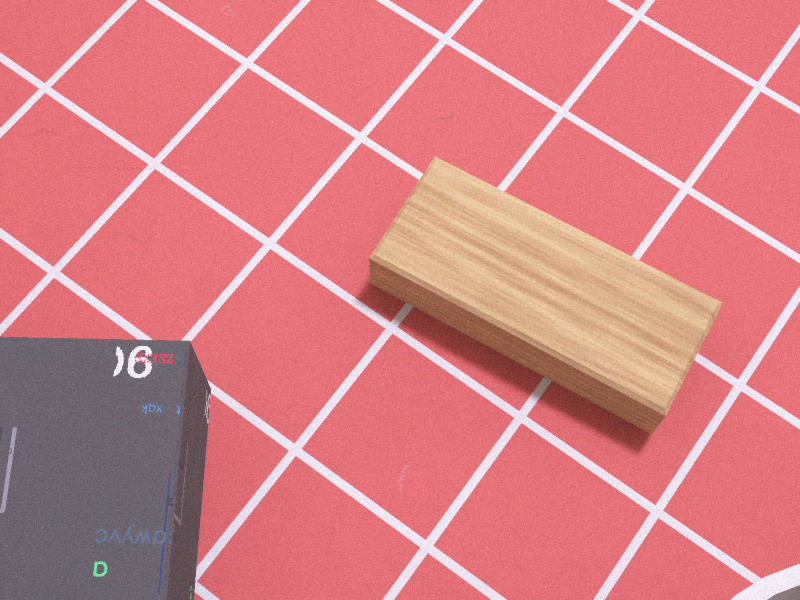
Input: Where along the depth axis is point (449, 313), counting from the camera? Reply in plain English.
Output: 303 millimetres.
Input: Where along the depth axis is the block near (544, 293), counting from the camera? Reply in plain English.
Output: 296 millimetres.
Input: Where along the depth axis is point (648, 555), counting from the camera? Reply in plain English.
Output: 290 millimetres.
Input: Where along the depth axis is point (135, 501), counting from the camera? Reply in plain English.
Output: 255 millimetres.
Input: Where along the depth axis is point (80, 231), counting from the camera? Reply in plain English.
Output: 321 millimetres.
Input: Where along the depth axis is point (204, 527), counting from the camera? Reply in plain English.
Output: 291 millimetres.
